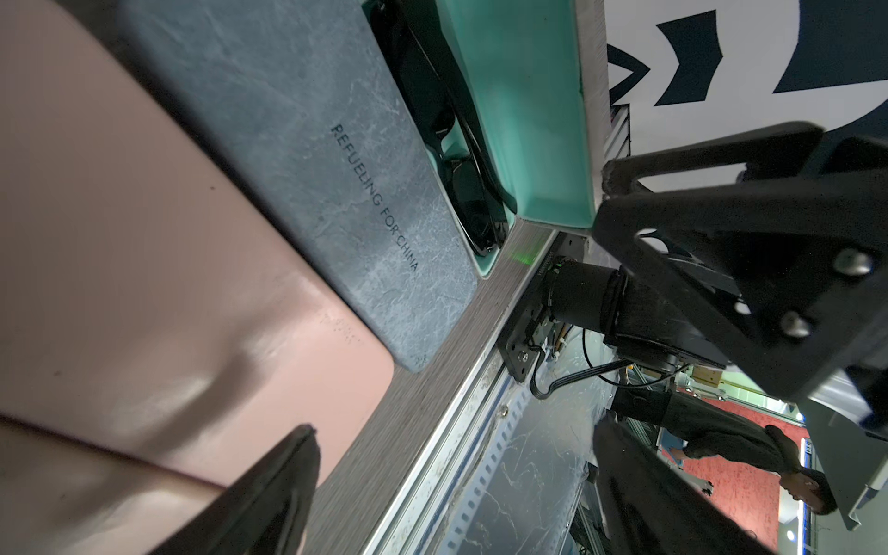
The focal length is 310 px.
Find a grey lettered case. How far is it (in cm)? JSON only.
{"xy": [273, 76], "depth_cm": 9.1}
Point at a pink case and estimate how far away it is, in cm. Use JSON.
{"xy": [180, 342], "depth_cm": 8.6}
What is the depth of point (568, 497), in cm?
56.7
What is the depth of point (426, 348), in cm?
16.2
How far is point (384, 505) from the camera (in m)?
0.21
